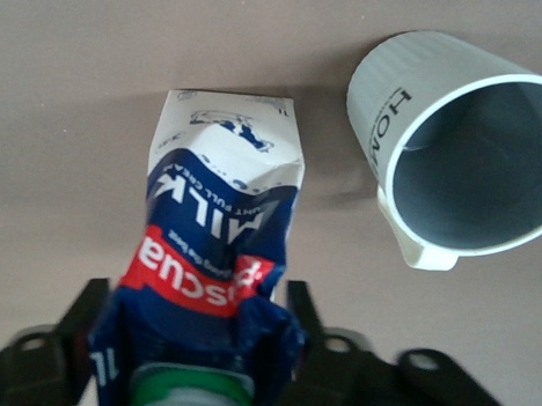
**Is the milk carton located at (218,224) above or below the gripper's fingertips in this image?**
Above.

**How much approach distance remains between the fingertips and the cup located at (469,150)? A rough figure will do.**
8 centimetres.

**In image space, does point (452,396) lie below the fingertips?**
Yes.

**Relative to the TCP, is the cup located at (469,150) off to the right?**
Yes.

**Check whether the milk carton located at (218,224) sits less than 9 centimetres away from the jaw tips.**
Yes.

